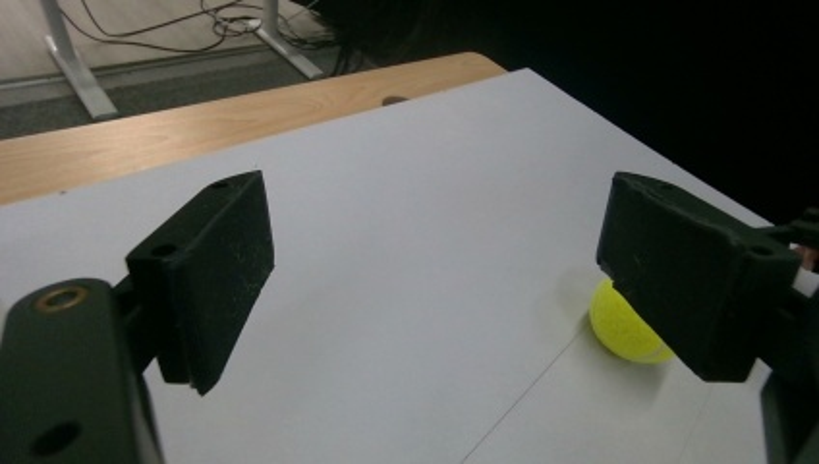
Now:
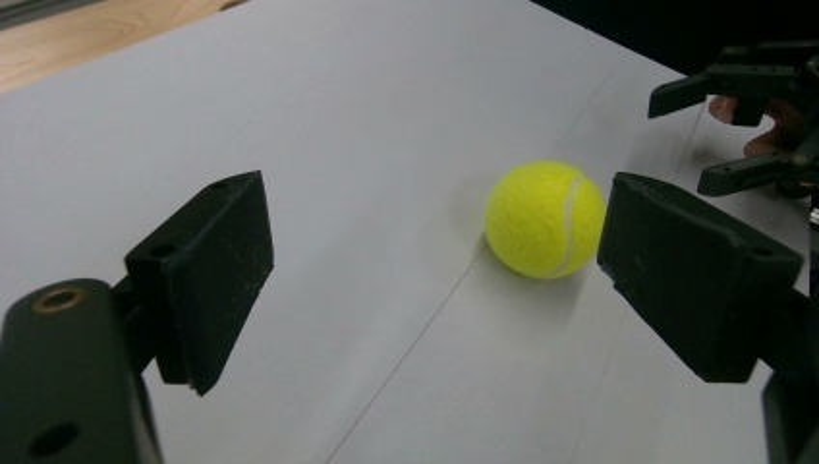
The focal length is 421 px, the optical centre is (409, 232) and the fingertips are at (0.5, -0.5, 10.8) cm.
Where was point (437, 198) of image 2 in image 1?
[548, 280]
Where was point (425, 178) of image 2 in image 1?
[539, 263]
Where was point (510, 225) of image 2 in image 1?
[618, 312]
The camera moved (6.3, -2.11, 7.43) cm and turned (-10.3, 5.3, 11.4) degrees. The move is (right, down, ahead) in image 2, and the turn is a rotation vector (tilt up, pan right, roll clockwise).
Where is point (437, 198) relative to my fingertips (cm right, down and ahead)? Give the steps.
In image 1: (548, 280)
Lens distortion: small
Without the rotation = (548, 280) rotated by (10.3, -5.3, -11.4) degrees = (505, 180)
Shift in x = 505 - 437 = 68 px
Pixels from centre = 505 - 409 = 96 px
Depth = (focal length * move right - pixels from centre * move ahead) / shift = (421 * 6.3 - 96 * 7.43) / 68 = (2652.3 - 713.28) / 68 = 1939.02 / 68 = 28.5 cm
Right of the camera = (x - centre x) * depth / focal length = (437 - 409) * 28.5 / 421 = 1.9 cm
Down from the camera = (y - centre y) * depth / focal length = (198 - 232) * 28.5 / 421 = -2.3 cm
From the fingertips = (right, down, depth) - fingertips = (1.9, -2.3, 28.5) - (0.5, -0.5, 10.8) = (1.4, -1.8, 17.7) cm
Is that point where the fingertips would close? no
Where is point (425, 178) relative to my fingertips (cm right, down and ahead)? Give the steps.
In image 1: (539, 263)
Lens distortion: small
Without the rotation = (539, 263) rotated by (10.3, -5.3, -11.4) degrees = (494, 166)
Shift in x = 494 - 425 = 69 px
Pixels from centre = 494 - 409 = 85 px
Depth = (focal length * move right - pixels from centre * move ahead) / shift = (421 * 6.3 - 85 * 7.43) / 69 = (2652.3 - 631.55) / 69 = 2020.75 / 69 = 29.3 cm
Right of the camera = (x - centre x) * depth / focal length = (425 - 409) * 29.3 / 421 = 1.1 cm
Down from the camera = (y - centre y) * depth / focal length = (178 - 232) * 29.3 / 421 = -3.8 cm
From the fingertips = (right, down, depth) - fingertips = (1.1, -3.8, 29.3) - (0.5, -0.5, 10.8) = (0.6, -3.3, 18.5) cm
Is that point where the fingertips would close? no
